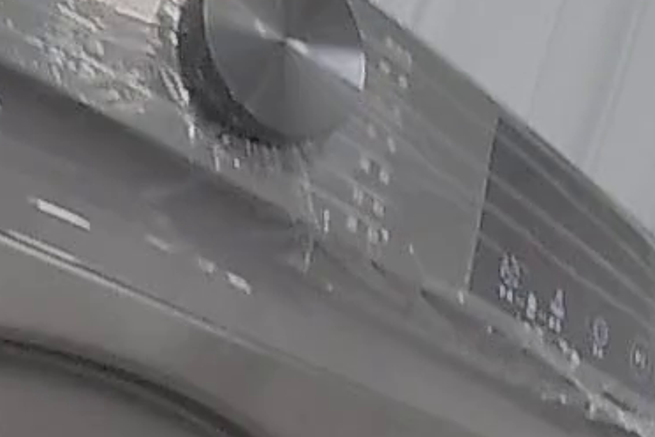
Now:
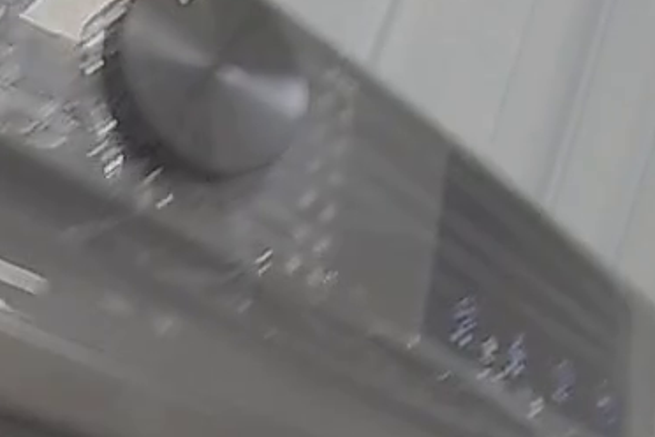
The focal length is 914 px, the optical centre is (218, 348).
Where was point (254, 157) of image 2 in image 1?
[318, 123]
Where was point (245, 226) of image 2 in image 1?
[308, 187]
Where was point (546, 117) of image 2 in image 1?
[587, 77]
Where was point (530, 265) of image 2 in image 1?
[573, 226]
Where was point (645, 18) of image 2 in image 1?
out of view
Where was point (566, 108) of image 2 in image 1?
[606, 69]
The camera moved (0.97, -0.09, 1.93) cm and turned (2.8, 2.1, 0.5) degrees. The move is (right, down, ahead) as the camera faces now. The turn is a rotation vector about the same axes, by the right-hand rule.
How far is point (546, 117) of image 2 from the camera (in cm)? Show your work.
Match in image 1: (587, 77)
Lens distortion: too large to triangulate
Estimated depth ≈ 124.0 cm
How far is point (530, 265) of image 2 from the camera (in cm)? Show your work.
Match in image 1: (573, 226)
Lens distortion: too large to triangulate
Estimated depth ≈ 35.6 cm
